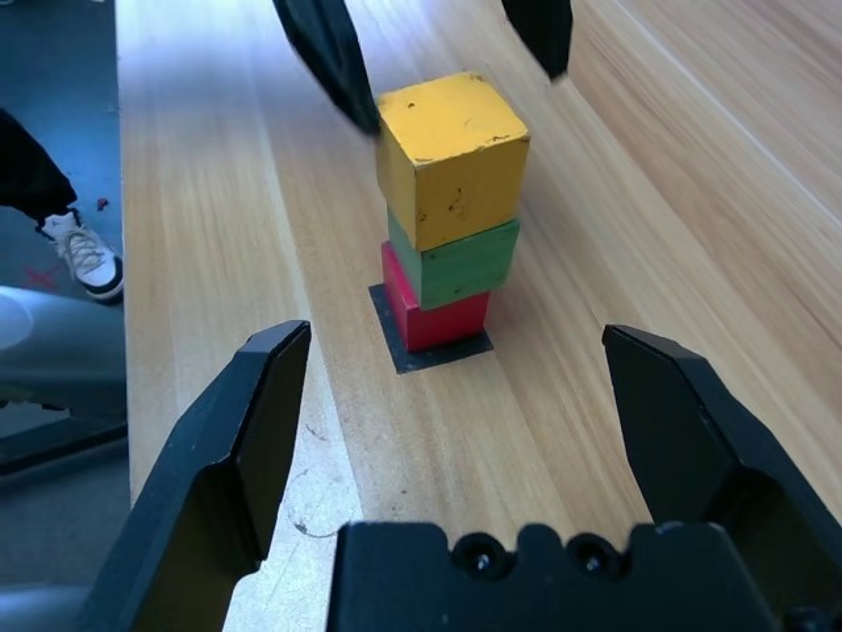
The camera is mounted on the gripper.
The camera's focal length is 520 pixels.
The real-world width of the yellow block @ (454, 144) is close to 5.5 centimetres.
From the red block @ (454, 321) to the yellow block @ (454, 144) it is 10.2 centimetres.
The distance from the camera to the green block @ (469, 266) is 20.5 centimetres.
Comparing how far the red block @ (454, 321) and the yellow block @ (454, 144) are from the camera, the nearer is the yellow block.
